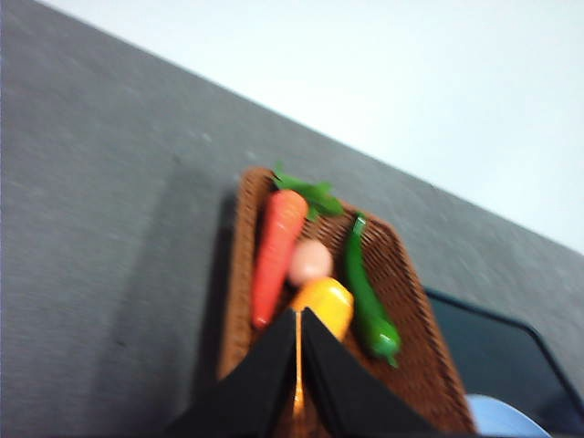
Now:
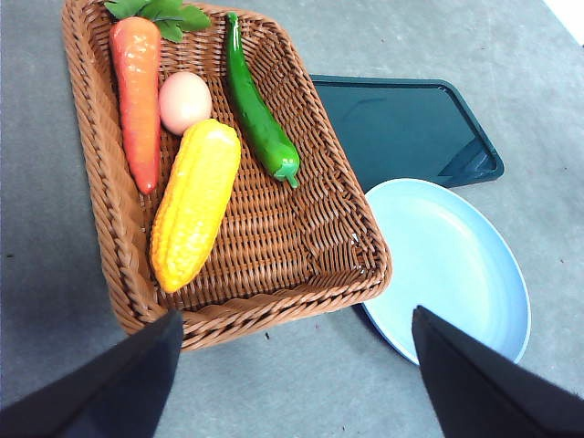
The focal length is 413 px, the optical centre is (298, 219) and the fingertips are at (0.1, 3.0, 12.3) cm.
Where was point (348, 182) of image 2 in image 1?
[451, 377]
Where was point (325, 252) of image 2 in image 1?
out of view
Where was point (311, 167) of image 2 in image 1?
[412, 353]
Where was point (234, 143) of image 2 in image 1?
[348, 304]
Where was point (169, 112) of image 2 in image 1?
[293, 266]
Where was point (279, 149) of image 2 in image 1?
[381, 325]
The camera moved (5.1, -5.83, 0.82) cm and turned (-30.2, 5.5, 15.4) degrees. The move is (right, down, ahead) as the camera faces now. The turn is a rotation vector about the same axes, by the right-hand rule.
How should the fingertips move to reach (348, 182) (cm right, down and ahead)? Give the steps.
Same point in image 1: (451, 377)
Lens distortion: small
Corrected for the turn = (451, 377) rotated by (30.2, -5.5, -15.4) degrees = (408, 115)
Parallax in y = 115 - 182 = -67 px
Pixels from centre = 115 - 219 = -104 px
Depth = (focal length * move down - pixels from centre * move ahead) / parallax = (413 * (-5.83) - (-104) * 0.82) / (-67) = (-2407.79 - (-85.28)) / (-67) = -2322.51 / (-67) = 34.7 cm
Right of the camera = (x - centre x) * depth / focal length = (348 - 298) * 34.7 / 413 = 4.2 cm
Down from the camera = (y - centre y) * depth / focal length = (182 - 219) * 34.7 / 413 = -3.1 cm
Offset = (right, down, depth) - fingertips = (4.2, -3.1, 34.7) - (0.1, 3.0, 12.3) = (4.1, -6.1, 22.4) cm
Would closing now pinch that exact spot? no
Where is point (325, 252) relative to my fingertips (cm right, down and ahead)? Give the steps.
Same point in image 1: out of view, so can't triangulate
Depth ≈ 34.8 cm
Right of the camera = (x - centre x) * depth / focal length = (325 - 298) * 34.8 / 413 = 2.3 cm
Down from the camera = (y - centre y) * depth / focal length = (252 - 219) * 34.8 / 413 = 2.8 cm
Offset = (right, down, depth) - fingertips = (2.3, 2.8, 34.8) - (0.1, 3.0, 12.3) = (2.2, -0.2, 22.5) cm
Would closing now pinch that exact spot? no
